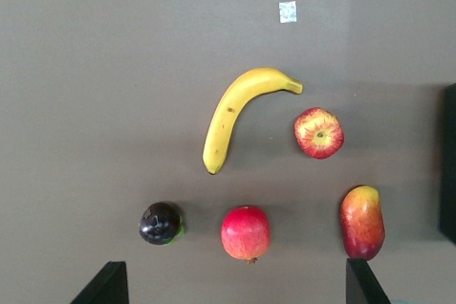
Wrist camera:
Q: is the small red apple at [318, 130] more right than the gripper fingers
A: yes
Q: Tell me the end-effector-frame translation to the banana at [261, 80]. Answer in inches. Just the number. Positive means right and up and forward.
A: 0.3, 3.8, 14.8
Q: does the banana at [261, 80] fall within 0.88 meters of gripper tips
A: yes
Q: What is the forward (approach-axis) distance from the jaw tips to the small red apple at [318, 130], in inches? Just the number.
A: 14.1
